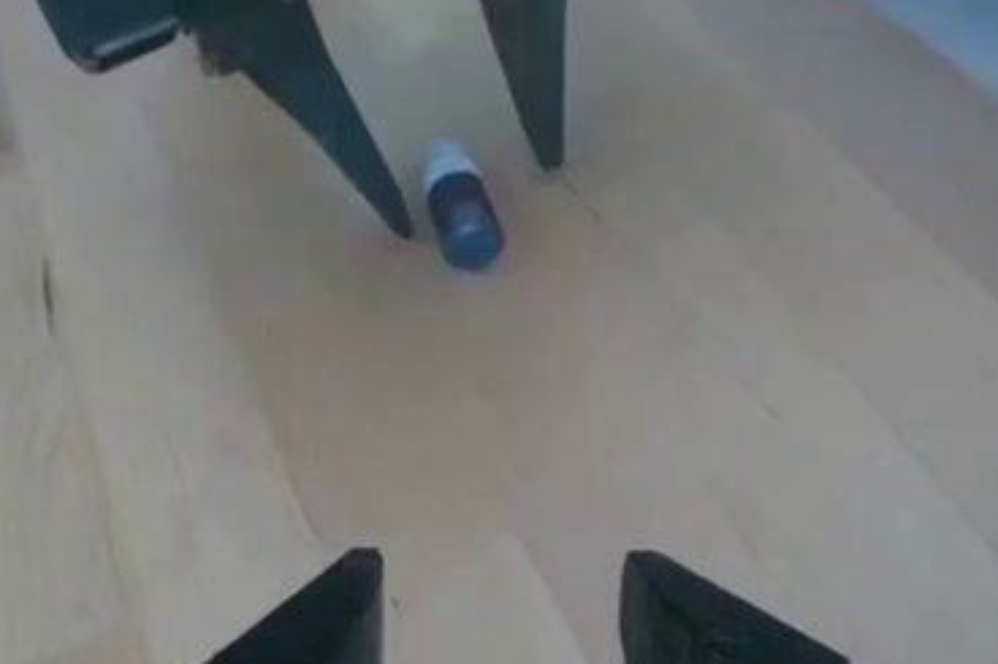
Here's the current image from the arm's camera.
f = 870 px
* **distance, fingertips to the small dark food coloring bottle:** 16.4 cm
